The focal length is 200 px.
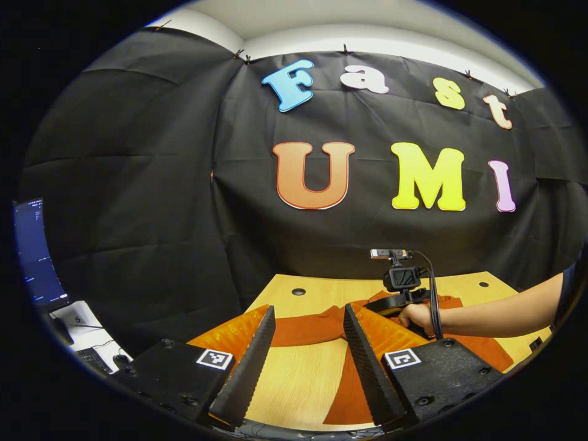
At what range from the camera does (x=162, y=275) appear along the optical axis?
0.612m

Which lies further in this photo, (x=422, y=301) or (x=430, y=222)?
(x=430, y=222)

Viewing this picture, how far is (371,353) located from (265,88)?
1.059 m

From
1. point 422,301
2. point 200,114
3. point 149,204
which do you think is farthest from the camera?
point 200,114

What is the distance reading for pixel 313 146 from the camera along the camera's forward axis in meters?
0.725

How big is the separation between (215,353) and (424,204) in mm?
809

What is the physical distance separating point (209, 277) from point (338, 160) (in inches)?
30.00

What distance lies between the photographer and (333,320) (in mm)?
490

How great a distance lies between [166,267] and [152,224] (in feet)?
0.642

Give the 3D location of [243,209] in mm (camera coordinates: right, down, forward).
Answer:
(-214, -52, 808)

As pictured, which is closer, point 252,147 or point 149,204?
point 149,204

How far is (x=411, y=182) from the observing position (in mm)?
646

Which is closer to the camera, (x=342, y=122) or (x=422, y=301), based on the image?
(x=422, y=301)

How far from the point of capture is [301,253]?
791 mm

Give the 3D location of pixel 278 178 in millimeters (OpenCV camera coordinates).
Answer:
(-62, -189, 762)

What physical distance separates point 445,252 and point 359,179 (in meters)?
0.516

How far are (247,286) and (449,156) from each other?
3.729ft

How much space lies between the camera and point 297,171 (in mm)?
745

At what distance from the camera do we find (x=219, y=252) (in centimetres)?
80.8

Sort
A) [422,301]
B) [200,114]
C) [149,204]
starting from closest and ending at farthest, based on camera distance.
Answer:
[422,301] < [149,204] < [200,114]

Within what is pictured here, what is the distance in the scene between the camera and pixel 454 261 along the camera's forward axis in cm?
63.7

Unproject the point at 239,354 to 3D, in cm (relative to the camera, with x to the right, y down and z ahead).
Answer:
(-3.0, 7.7, 7.5)

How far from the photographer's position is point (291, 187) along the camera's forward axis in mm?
755
